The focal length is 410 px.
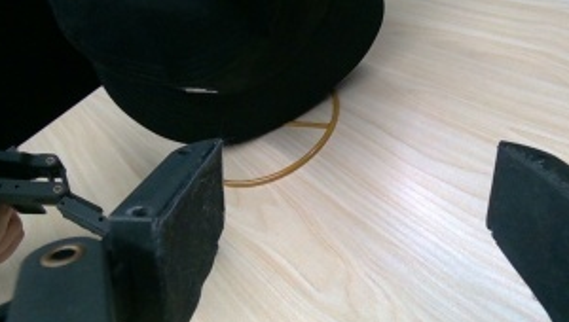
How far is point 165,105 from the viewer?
35.9 centimetres

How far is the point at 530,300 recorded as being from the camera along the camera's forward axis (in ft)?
0.782

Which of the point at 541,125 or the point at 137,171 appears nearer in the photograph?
the point at 541,125

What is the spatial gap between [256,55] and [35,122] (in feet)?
3.223

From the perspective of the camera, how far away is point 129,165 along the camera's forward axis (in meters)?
0.460

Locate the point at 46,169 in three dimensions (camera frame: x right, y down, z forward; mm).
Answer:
(-158, 5, 288)

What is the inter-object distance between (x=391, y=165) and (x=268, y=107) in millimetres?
122

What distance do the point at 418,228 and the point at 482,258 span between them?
0.047 m

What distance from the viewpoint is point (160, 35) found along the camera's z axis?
254mm

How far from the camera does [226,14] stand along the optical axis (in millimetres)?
248

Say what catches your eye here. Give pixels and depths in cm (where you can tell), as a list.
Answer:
- yellow ring [294,158]
- hat [209,12]: 24.4 cm

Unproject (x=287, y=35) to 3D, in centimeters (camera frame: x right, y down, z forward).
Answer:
(0.2, -9.2, 29.7)

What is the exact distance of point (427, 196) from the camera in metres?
0.305

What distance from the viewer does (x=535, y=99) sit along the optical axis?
32.0 cm

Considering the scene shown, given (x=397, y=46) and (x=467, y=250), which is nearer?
(x=467, y=250)

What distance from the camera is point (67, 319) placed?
54mm

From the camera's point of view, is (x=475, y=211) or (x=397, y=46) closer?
(x=475, y=211)

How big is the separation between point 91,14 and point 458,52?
1.037 feet
